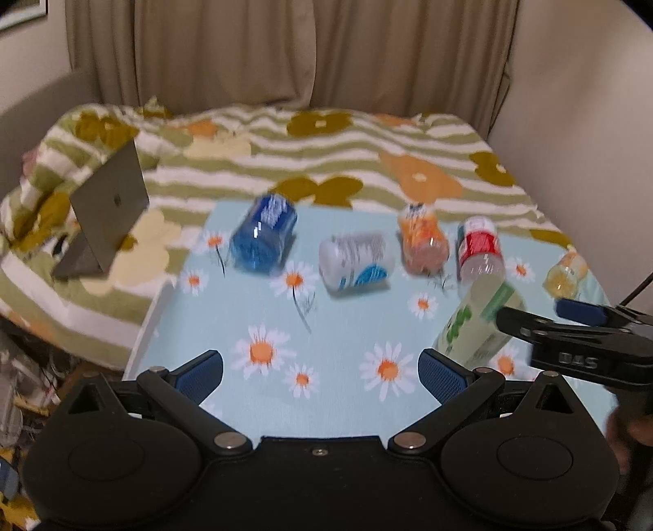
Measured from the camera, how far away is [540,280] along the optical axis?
0.407m

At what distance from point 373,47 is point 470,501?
150.7 cm

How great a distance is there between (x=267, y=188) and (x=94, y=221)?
47.6 cm

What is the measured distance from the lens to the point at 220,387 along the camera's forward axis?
283 millimetres

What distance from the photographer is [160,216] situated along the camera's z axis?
71.2 centimetres

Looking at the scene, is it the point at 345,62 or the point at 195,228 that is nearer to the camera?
the point at 195,228

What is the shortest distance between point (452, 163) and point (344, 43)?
2.424 feet

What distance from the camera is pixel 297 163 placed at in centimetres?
89.8

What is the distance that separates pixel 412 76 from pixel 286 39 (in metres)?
0.618

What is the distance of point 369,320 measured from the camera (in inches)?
13.65

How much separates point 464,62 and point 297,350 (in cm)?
152.7

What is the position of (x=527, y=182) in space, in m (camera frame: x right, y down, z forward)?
(0.856, -0.422, 1.008)

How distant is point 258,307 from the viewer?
13.68 inches

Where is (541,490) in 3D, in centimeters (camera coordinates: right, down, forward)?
(4.2, 3.9, 3.6)

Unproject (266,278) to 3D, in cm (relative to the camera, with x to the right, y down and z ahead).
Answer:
(-6.8, -0.7, 37.5)

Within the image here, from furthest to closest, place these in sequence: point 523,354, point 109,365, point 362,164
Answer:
point 362,164 > point 109,365 > point 523,354

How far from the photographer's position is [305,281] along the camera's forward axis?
1.229ft

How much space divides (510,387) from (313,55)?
1.319 meters

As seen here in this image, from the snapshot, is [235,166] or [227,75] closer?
[235,166]

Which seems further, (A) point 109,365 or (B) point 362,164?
(B) point 362,164

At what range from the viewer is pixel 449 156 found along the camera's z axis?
1000 millimetres

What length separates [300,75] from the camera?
1.065 meters

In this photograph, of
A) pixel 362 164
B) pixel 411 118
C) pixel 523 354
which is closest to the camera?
pixel 523 354
